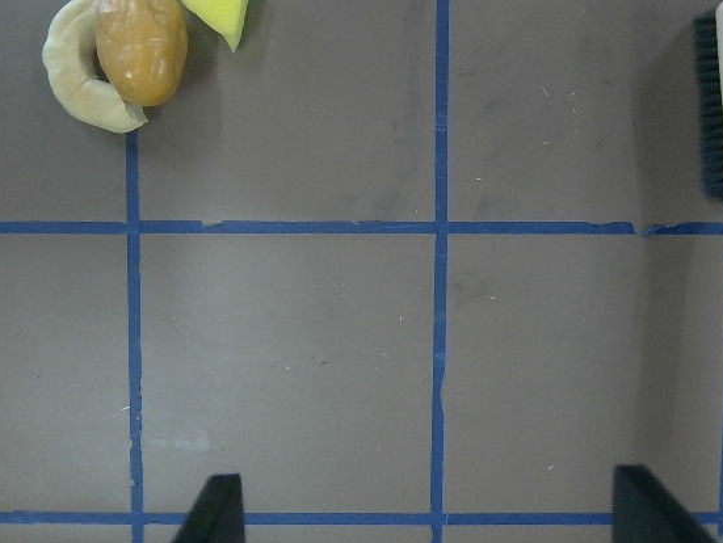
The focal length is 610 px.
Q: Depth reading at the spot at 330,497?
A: 49.9 cm
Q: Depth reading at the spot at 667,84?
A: 46.7 cm
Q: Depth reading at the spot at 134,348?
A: 49.3 cm
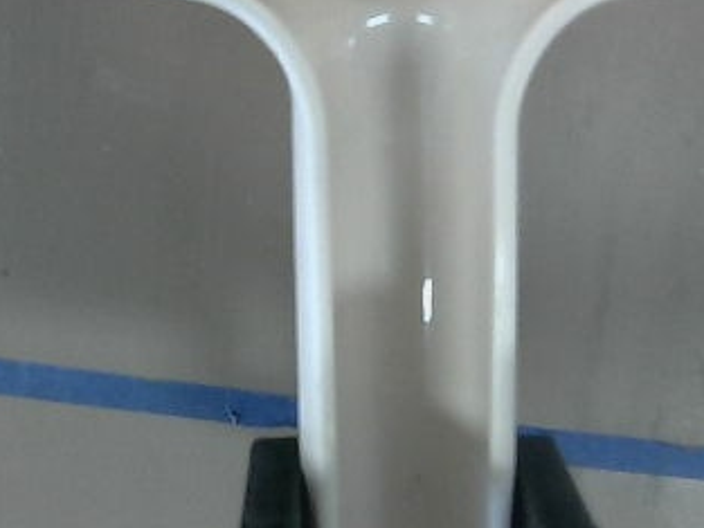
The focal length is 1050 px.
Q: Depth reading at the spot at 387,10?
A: 14.9 cm
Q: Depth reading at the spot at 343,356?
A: 14.4 cm
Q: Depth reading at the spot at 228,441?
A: 28.5 cm
